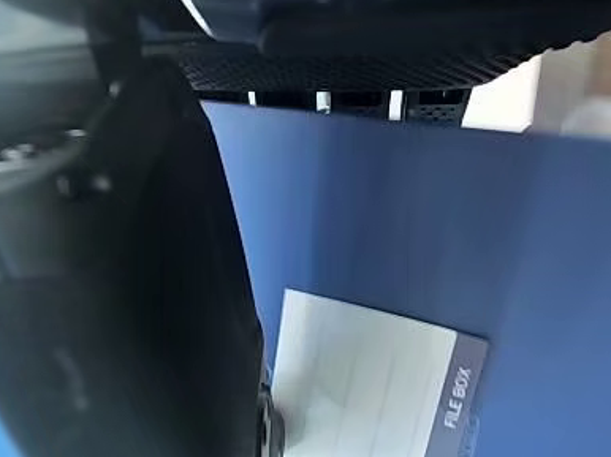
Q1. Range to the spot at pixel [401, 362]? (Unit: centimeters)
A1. 12.3 centimeters

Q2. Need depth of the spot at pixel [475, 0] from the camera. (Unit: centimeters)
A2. 5.3 centimeters

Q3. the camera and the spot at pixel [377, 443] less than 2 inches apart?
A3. No

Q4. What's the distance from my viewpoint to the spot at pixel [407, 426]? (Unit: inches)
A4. 4.9 inches

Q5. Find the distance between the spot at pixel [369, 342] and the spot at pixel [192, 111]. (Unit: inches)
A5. 3.4 inches

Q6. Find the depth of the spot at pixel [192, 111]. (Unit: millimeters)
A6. 56 millimeters

